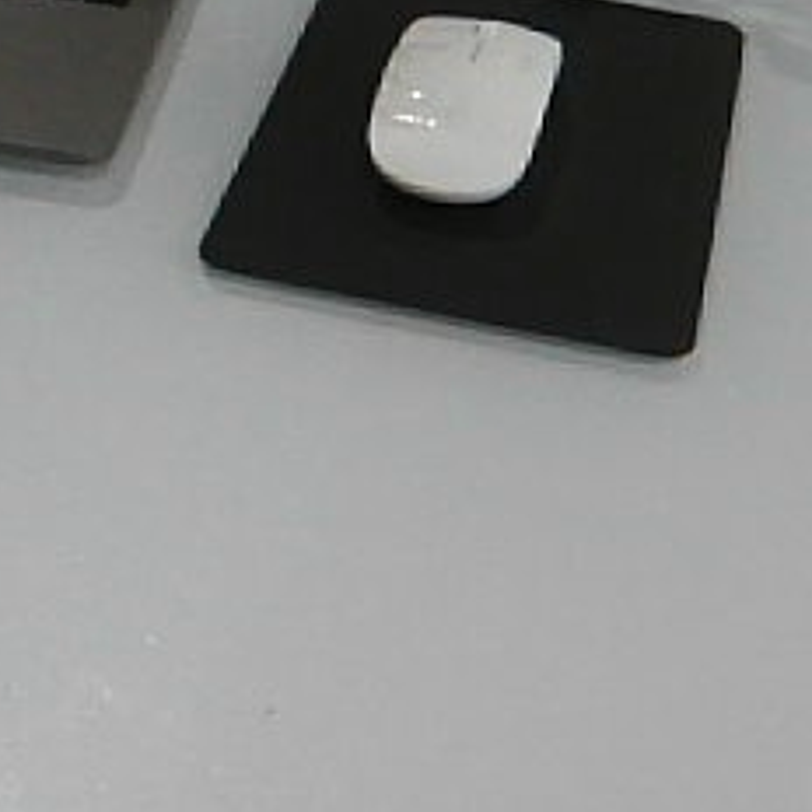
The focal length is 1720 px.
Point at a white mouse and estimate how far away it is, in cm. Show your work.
Position in the image: (467, 85)
Edge pixels: (380, 81), (536, 133)
Span in pixels = sqrt((536 - 380)^2 + (133 - 81)^2) = 164 px
True span: about 5.7 cm
Depth = focal length * true span / span in pixels = 1720 * 5.7 / 164 = 59.8 cm
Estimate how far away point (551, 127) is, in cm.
62.6
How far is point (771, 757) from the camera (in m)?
0.448
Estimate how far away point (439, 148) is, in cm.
58.1
